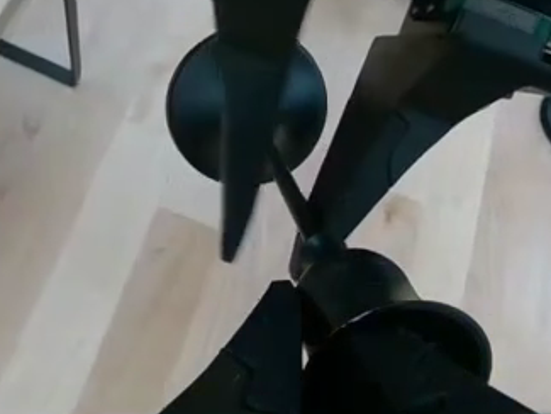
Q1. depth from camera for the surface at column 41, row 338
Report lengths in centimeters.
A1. It's 32.7 centimeters away.

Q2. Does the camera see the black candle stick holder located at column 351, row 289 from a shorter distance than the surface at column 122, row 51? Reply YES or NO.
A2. YES

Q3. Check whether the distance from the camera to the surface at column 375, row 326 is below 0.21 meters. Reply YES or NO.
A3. YES

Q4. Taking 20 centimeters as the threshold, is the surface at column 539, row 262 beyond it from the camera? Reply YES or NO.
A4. YES

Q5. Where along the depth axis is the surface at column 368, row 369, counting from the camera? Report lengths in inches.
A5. The camera is 2.8 inches from the surface at column 368, row 369.

